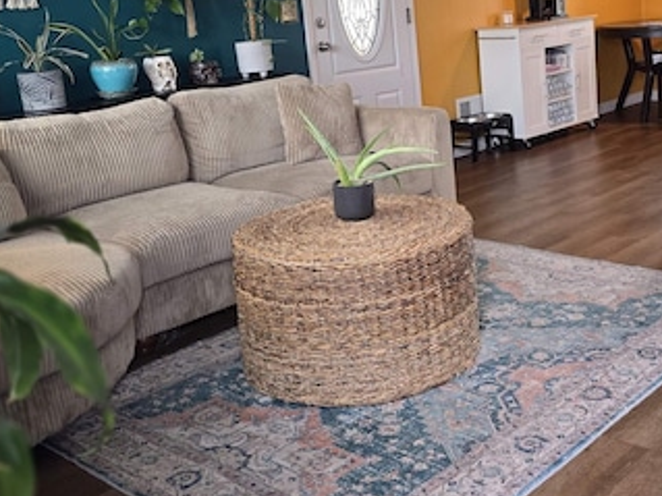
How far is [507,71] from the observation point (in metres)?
5.95

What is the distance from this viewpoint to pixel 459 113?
6027mm

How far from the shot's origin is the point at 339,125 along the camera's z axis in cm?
410

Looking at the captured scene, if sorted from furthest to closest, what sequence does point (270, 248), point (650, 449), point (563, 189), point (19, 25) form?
1. point (563, 189)
2. point (19, 25)
3. point (270, 248)
4. point (650, 449)

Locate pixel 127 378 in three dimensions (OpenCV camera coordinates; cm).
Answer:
(-63, 40, 297)

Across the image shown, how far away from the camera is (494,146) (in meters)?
6.11

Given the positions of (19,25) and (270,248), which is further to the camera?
(19,25)

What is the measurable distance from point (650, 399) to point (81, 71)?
9.54 ft

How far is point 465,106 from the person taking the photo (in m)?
6.07

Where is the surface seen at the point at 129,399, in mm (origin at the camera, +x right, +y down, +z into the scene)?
(-589, 444, 2820)

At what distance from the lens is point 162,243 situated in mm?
3047

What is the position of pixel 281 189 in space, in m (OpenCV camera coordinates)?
(-0.19, -0.24, 3.58)

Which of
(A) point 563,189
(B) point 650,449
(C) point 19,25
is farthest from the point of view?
(A) point 563,189

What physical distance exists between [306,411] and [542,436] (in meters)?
0.68

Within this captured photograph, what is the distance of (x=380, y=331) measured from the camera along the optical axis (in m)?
2.48

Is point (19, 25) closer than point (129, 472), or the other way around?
point (129, 472)

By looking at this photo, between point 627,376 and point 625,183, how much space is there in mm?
2499

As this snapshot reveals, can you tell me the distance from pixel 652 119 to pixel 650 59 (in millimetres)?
509

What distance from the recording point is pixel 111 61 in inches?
157

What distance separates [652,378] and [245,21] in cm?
303

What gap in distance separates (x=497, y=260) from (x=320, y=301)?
141 cm

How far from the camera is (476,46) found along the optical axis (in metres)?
6.09

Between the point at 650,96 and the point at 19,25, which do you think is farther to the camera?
the point at 650,96
